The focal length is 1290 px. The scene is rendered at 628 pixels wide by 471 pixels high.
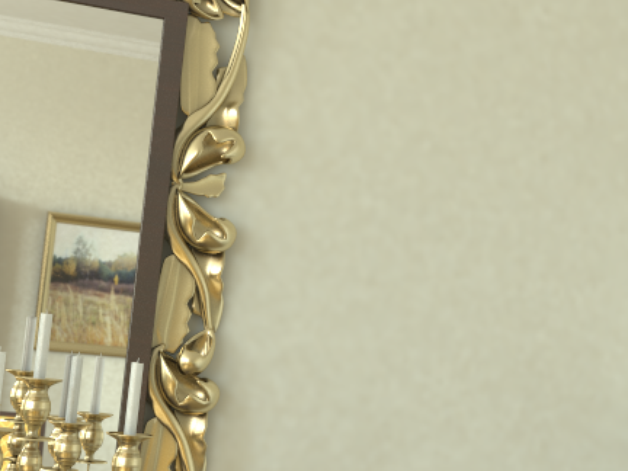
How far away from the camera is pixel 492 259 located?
282 cm

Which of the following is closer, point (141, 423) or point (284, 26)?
point (141, 423)

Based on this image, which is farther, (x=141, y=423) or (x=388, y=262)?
(x=388, y=262)

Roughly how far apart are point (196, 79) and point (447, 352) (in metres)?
0.78

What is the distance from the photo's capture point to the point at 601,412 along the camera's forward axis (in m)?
2.87

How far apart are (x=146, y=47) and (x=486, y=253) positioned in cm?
84

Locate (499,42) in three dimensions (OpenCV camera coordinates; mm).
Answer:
(413, -430, 2863)

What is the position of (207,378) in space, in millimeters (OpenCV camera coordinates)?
(-210, 285, 2599)

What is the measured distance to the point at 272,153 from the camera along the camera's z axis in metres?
2.71

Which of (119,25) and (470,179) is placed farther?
(470,179)

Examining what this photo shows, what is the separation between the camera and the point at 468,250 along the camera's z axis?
281cm

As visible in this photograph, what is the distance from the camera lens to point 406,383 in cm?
275

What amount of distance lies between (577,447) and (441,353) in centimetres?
39

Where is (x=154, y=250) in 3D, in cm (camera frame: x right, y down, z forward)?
(-31, 3, 258)

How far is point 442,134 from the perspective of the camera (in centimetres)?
281

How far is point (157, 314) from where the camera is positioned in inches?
102

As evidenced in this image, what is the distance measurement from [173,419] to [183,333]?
0.17 meters

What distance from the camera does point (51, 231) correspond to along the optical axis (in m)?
2.54

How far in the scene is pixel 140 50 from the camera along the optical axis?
103 inches

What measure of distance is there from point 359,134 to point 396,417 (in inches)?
24.0

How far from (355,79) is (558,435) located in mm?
906
